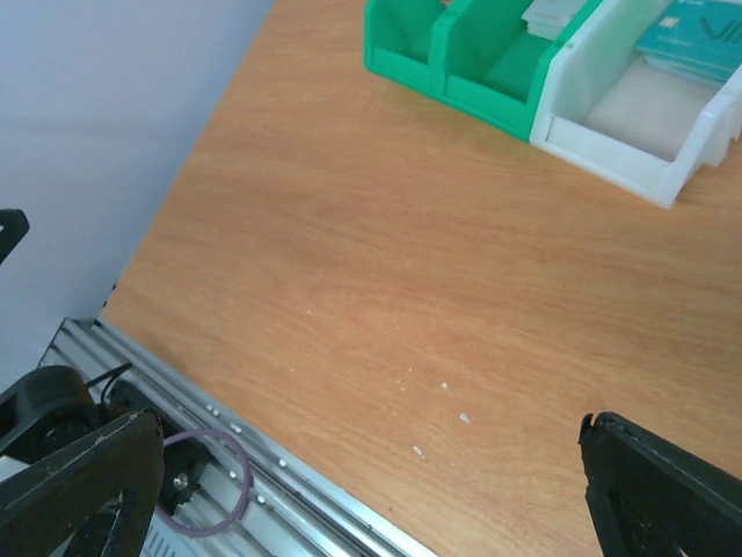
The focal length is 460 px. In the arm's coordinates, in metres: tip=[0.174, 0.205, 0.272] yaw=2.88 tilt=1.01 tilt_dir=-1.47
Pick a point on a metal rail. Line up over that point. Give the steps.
Metal rail: at (267, 499)
Going straight down, the gripper lands at: (563, 481)
Offset right in the picture ≈ -0.254 m
Offset up in the picture ≈ -0.012 m
Picture right, in the arm's axes = (cos(yaw), sin(yaw)) = (cos(2.88), sin(2.88)) = (-0.966, 0.259)
Picture up, in the arm's axes = (-sin(yaw), cos(yaw)) = (-0.259, -0.966)
Move = offset right × picture right + offset up × picture up = -0.254 × (-0.966, 0.259) + (-0.012) × (-0.259, -0.966) = (0.248, -0.054) m
Goal = tip + move = (0.174, 0.205) + (0.248, -0.054) = (0.422, 0.151) m
Length of the move = √(0.248² + (-0.054)²) = 0.254 m
Already lined up (within 0.02 m)? 0.254 ≥ 0.02, so no
